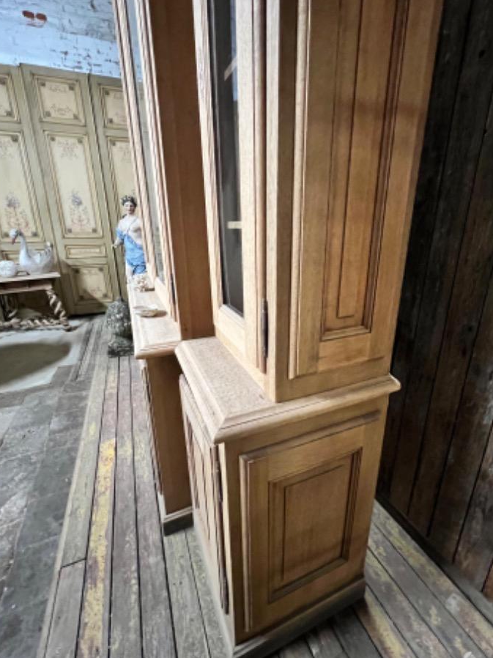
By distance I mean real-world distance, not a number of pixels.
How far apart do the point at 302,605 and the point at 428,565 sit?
22.9 inches

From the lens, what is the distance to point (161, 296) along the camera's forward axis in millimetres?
1401

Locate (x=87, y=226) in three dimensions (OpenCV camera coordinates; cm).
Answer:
(-209, -135, 417)

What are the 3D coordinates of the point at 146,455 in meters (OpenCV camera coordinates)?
(-0.56, 0.71, 1.79)

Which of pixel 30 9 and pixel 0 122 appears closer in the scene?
pixel 30 9

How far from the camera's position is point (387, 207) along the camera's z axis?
624mm

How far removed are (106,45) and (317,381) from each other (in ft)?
15.4

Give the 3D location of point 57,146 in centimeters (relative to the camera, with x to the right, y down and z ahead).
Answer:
(-228, -220, 381)

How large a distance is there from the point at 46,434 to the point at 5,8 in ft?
12.8

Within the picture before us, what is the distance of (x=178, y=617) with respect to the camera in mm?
1075

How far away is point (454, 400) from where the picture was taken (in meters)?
1.05

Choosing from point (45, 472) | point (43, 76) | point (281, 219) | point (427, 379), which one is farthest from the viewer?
point (43, 76)

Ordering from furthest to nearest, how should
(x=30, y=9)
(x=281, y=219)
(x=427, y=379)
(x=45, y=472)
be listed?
(x=30, y=9), (x=45, y=472), (x=427, y=379), (x=281, y=219)

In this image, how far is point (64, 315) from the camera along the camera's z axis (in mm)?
4052

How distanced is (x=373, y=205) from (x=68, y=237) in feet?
14.6

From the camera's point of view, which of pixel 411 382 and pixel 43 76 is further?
pixel 43 76

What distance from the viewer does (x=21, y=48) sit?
11.2 ft

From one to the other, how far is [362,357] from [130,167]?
14.5ft

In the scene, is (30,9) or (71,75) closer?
(30,9)

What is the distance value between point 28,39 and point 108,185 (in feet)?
4.94

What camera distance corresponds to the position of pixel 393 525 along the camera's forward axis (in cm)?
138

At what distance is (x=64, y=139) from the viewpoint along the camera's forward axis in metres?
3.81

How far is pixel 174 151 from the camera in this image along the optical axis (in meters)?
0.88
